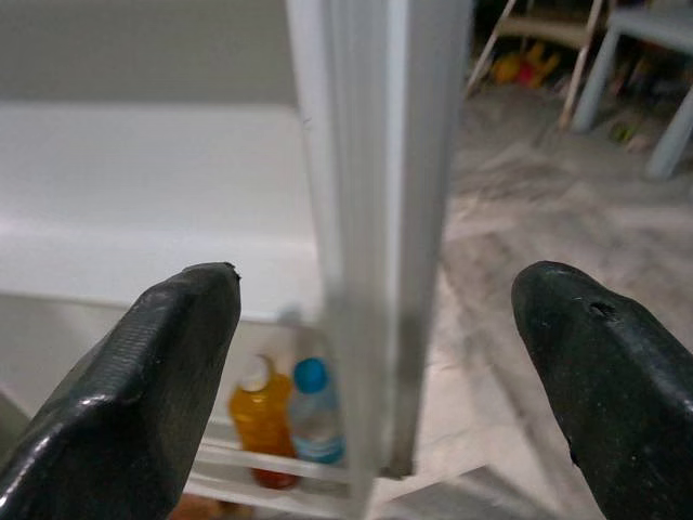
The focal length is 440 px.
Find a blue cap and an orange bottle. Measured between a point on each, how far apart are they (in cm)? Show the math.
Blue cap: pixel (311, 378), depth ~ 44.1 cm
Orange bottle: pixel (258, 403), depth ~ 46.4 cm
Difference in the image plane ~ 6.7 cm
Depth difference = 46.4 - 44.1 = 2.3 cm
Total distance = sqrt(difference in the image plane**2 + depth difference**2) = sqrt(6.7**2 + 2.3**2) = 7.1 cm
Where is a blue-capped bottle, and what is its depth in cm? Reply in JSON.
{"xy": [314, 406], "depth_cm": 44.4}
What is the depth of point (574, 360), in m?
0.078
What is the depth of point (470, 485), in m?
0.793
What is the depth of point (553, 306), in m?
0.084
